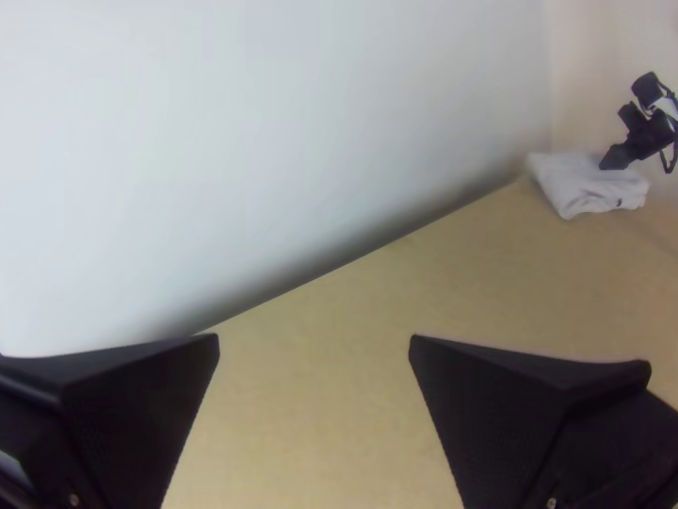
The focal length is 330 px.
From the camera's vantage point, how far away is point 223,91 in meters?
0.487

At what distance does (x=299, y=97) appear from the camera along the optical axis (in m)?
0.553

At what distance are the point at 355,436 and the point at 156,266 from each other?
507mm

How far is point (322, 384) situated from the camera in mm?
353

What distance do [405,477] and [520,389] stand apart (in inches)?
10.40

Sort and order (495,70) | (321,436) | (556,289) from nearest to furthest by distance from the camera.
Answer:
(321,436)
(556,289)
(495,70)

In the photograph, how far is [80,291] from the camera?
0.520 meters

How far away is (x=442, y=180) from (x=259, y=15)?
584mm

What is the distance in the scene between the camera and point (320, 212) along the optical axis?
69.2cm

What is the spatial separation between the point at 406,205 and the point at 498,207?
0.865ft

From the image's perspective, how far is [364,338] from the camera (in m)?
0.396

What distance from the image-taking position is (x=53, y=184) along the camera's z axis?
16.10 inches

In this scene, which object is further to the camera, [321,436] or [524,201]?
[524,201]

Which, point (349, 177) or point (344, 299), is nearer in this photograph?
point (344, 299)

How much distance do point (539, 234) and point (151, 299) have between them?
765 millimetres

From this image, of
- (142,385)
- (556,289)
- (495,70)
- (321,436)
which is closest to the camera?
(142,385)

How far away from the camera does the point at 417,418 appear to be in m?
0.296

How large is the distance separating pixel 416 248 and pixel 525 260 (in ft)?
0.593

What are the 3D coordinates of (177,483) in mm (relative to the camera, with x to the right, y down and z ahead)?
(-174, 255, 262)

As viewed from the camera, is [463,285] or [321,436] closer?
[321,436]

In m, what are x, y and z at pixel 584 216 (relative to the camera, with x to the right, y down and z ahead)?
(0.475, -0.075, 0.492)

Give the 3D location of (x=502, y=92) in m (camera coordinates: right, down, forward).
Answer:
(0.470, -0.454, 0.755)

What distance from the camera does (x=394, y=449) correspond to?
27.4 cm
